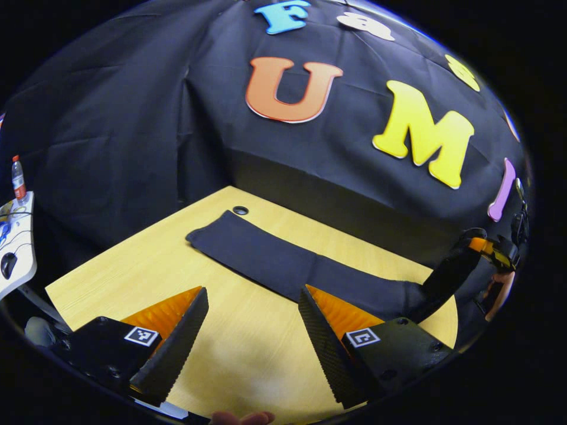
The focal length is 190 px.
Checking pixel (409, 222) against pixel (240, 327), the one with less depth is pixel (240, 327).
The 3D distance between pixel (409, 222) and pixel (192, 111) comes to 91.2 centimeters.
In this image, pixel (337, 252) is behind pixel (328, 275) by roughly 10.4 centimeters.
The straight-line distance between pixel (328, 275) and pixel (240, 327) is 25.8 centimeters.
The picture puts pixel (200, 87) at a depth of 51.2 centimeters.
